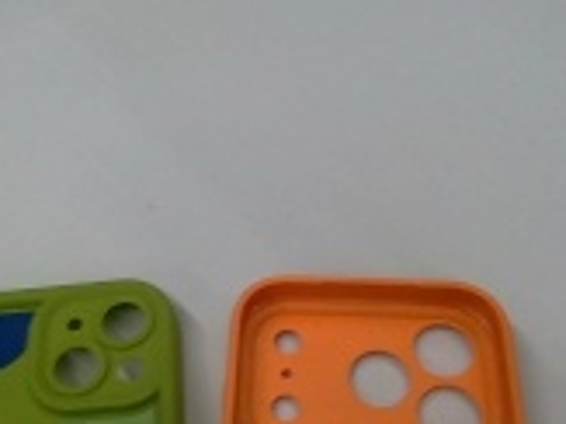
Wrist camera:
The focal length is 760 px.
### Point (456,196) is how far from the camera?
25 centimeters

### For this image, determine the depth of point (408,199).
25 centimeters

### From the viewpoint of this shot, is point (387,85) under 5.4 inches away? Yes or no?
no

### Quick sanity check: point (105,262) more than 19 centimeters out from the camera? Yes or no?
yes

